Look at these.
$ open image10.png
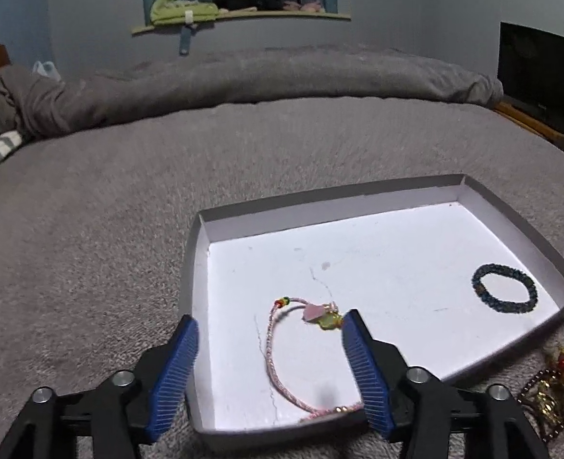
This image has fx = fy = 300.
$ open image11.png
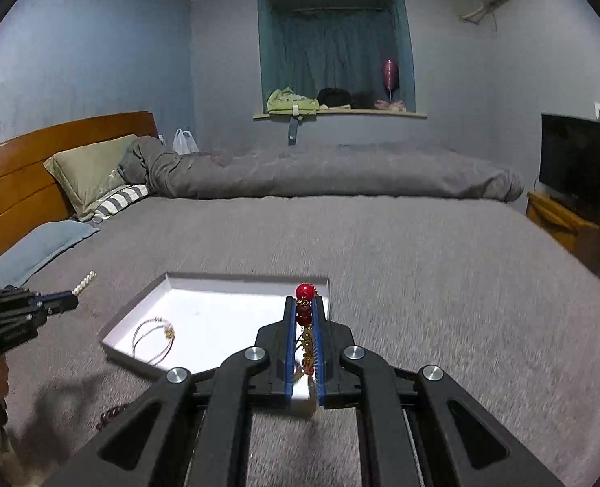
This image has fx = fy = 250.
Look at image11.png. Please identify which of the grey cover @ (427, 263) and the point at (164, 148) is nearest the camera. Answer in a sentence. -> Out of the grey cover @ (427, 263) and the point at (164, 148), closest to the camera is the grey cover @ (427, 263).
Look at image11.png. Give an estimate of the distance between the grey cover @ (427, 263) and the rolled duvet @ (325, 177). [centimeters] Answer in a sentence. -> Measured point to point, the grey cover @ (427, 263) and the rolled duvet @ (325, 177) are 50.1cm apart.
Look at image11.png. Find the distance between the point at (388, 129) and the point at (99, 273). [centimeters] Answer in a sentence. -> The real-world distance between the point at (388, 129) and the point at (99, 273) is approximately 231.8cm.
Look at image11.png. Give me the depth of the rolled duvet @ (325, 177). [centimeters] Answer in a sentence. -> The depth at the rolled duvet @ (325, 177) is 81.8cm.
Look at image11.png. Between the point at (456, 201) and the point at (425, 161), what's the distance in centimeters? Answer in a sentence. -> The distance separating the point at (456, 201) and the point at (425, 161) is roughly 19.5cm.
